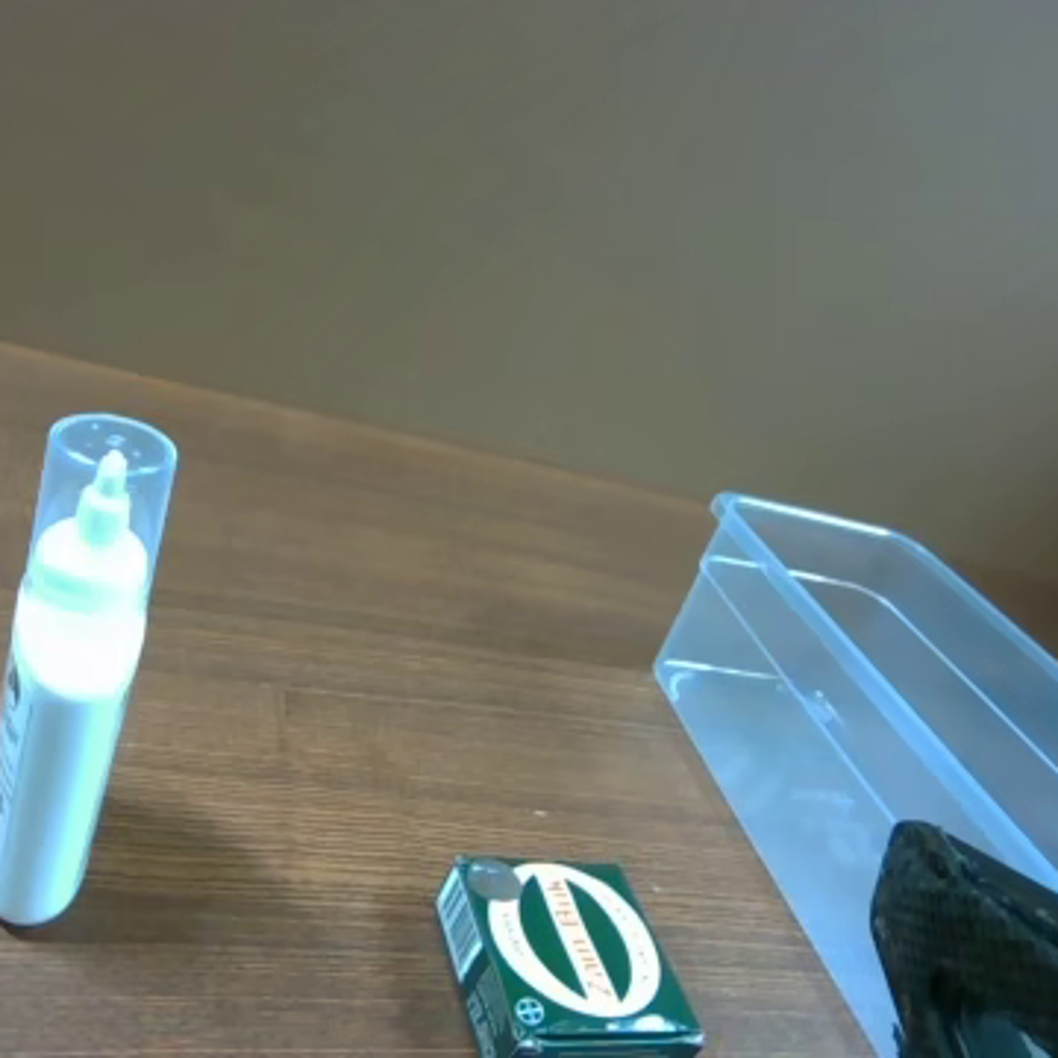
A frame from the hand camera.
- Looking at the picture, what's the actual width of the bottle?
- 2.8 centimetres
- What's nearer the camera in this picture, the green box or the container located at [880, 709]?
- the green box
